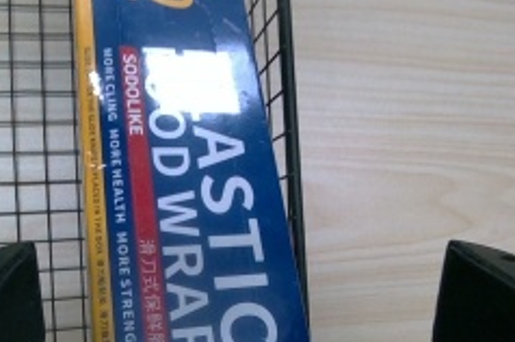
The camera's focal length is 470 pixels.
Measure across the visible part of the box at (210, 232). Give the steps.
Actual size ≈ 4.9 cm
Edges: (88, 241), (286, 228)
Size in the image = √((286 - 88)² + (241 - 228)²) = 198 px
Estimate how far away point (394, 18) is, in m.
0.239
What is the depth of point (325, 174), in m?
0.229
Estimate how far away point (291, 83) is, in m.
0.143
